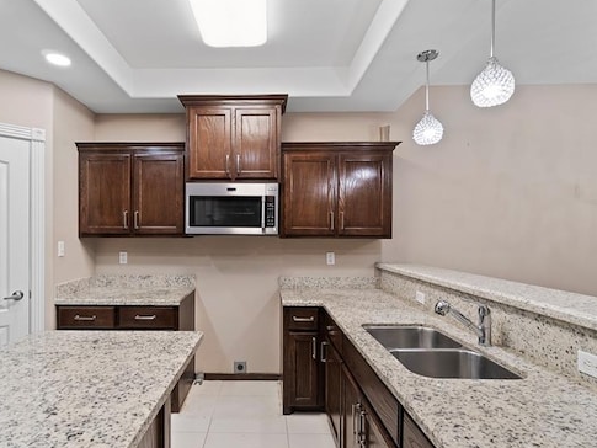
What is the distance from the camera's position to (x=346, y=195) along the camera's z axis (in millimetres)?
2967

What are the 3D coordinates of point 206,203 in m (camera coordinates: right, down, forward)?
(-0.79, -0.17, 2.77)

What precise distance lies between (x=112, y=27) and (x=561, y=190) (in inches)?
158

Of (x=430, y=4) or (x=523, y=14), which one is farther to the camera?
(x=523, y=14)

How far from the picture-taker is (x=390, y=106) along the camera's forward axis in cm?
321

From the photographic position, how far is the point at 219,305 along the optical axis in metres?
3.18

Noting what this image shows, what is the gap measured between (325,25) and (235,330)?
2.66 meters

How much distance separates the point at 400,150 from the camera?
3.29 meters

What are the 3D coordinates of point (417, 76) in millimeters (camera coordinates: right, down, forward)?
(879, -1107, 2630)

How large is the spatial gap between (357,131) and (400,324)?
6.50ft

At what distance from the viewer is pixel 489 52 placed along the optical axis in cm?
272

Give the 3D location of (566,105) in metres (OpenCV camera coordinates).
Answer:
(2.45, -1.10, 3.38)

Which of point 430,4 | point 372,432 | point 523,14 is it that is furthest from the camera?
point 523,14

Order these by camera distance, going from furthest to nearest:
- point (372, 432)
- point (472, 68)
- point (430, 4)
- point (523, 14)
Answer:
point (472, 68) → point (523, 14) → point (430, 4) → point (372, 432)

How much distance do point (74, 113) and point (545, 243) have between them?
442 cm

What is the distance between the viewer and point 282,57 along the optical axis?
267 centimetres

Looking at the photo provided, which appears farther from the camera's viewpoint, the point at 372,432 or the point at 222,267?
the point at 222,267

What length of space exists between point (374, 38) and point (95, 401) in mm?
2402

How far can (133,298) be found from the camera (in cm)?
255

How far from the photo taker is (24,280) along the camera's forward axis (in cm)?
228

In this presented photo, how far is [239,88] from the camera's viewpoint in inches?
111

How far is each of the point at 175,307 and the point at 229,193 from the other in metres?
1.01

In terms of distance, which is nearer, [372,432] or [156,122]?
[372,432]
